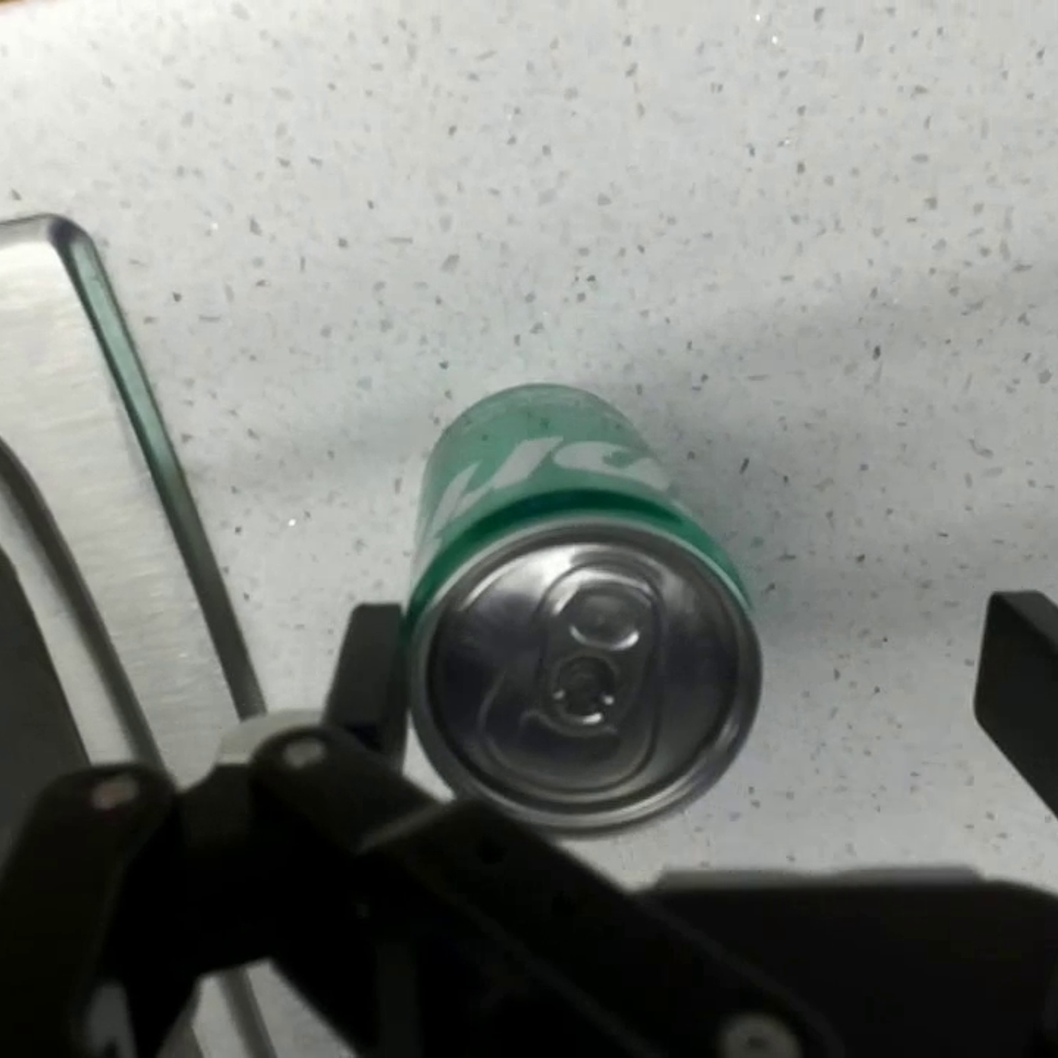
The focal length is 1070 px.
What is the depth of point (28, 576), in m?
0.27
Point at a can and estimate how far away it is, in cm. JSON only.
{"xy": [581, 626], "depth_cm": 14.8}
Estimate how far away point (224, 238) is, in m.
0.24
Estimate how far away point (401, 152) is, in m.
0.24
